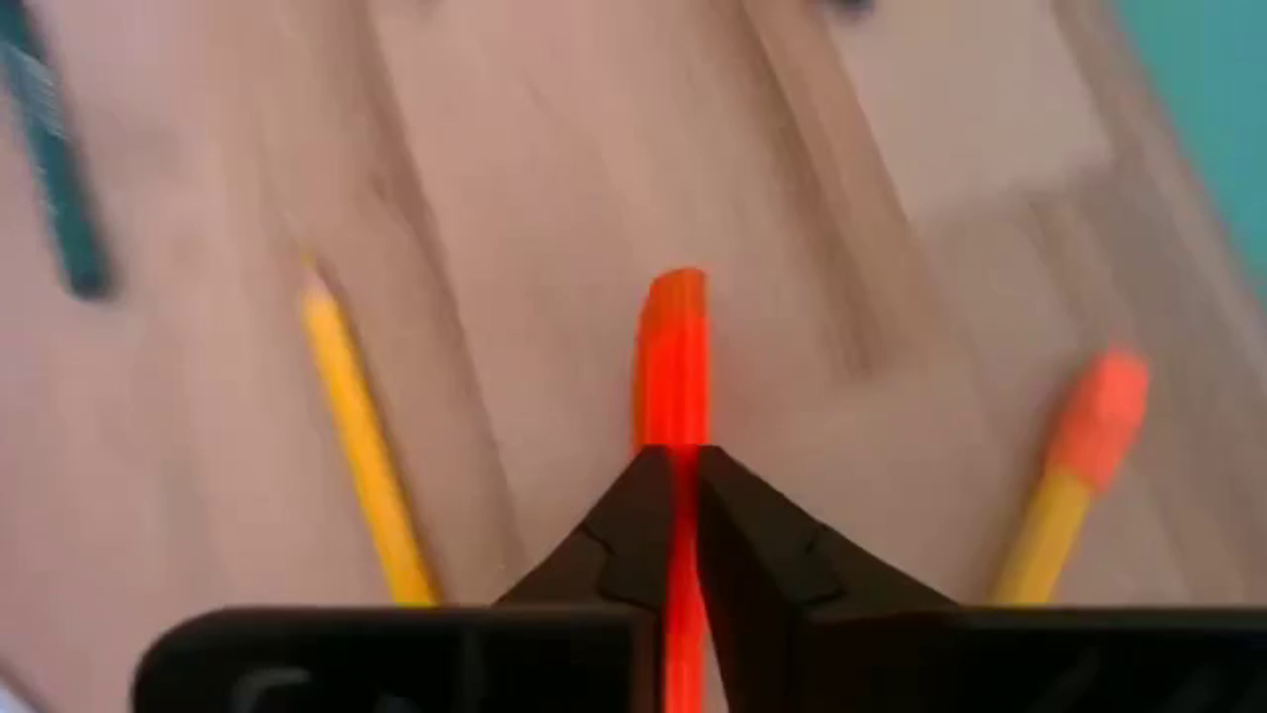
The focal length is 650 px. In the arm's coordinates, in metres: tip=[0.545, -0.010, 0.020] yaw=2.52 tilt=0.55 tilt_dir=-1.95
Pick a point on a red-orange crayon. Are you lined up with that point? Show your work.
Red-orange crayon: pixel (672, 359)
Spot straight below the gripper: (695, 468)
Error right in the image: about -0.004 m
Error up in the image: about 0.021 m
Image right, in the arm's axes = (cos(yaw), sin(yaw)) = (cos(2.52), sin(2.52)) = (-0.813, 0.582)
Image up, in the arm's axes = (-sin(yaw), cos(yaw)) = (-0.582, -0.813)
Move = error right * image right + error up * image up = -0.004 * (-0.813, 0.582) + 0.021 * (-0.582, -0.813) = (-0.009, -0.019) m
Goal = tip + move = (0.545, -0.010) + (-0.009, -0.019) = (0.536, -0.029) m
Length of the move = sqrt((-0.009)^2 + (-0.019)^2) = 0.021 m
Lined up (within 0.02 m)? 0.021 >= 0.02, so no
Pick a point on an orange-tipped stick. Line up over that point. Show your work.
Orange-tipped stick: pixel (1077, 466)
Spot straight below the gripper: (695, 468)
Error right in the image: about 0.068 m
Error up in the image: about 0.000 m
Image right, in the arm's axes = (cos(yaw), sin(yaw)) = (cos(2.52), sin(2.52)) = (-0.813, 0.582)
Image up, in the arm's axes = (-sin(yaw), cos(yaw)) = (-0.582, -0.813)
Move = error right * image right + error up * image up = 0.068 * (-0.813, 0.582) + 0.000 * (-0.582, -0.813) = (-0.055, 0.040) m
Goal = tip + move = (0.545, -0.010) + (-0.055, 0.040) = (0.490, 0.030) m
Length of the move = sqrt((-0.055)^2 + 0.040^2) = 0.068 m
Lined up to begin with (within 0.02 m)? 0.068 >= 0.02, so no
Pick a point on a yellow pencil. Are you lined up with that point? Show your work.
Yellow pencil: pixel (367, 446)
Spot straight below the gripper: (695, 468)
Error right in the image: about -0.067 m
Error up in the image: about 0.005 m
Image right, in the arm's axes = (cos(yaw), sin(yaw)) = (cos(2.52), sin(2.52)) = (-0.813, 0.582)
Image up, in the arm's axes = (-sin(yaw), cos(yaw)) = (-0.582, -0.813)
Move = error right * image right + error up * image up = -0.067 * (-0.813, 0.582) + 0.005 * (-0.582, -0.813) = (0.052, -0.043) m
Goal = tip + move = (0.545, -0.010) + (0.052, -0.043) = (0.597, -0.053) m
Length of the move = sqrt(0.052^2 + (-0.043)^2) = 0.067 m
Lined up (within 0.02 m)? 0.067 >= 0.02, so no
